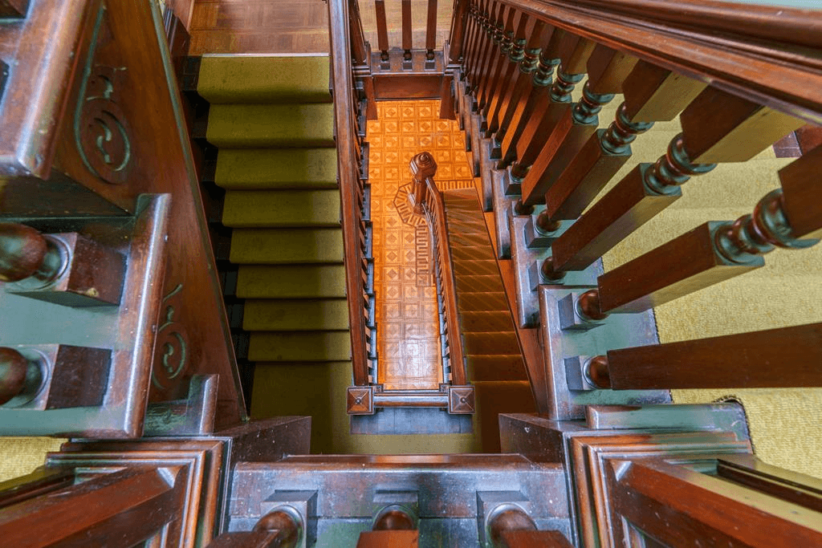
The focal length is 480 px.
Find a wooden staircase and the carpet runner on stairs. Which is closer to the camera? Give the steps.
Wooden staircase: at (484, 318), depth ~ 386.1 cm
Carpet runner on stairs: at (282, 227), depth ~ 332.5 cm
Depths: 332.5 < 386.1
Answer: carpet runner on stairs
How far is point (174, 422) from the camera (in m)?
1.411
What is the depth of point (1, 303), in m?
1.332
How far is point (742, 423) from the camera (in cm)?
139.9
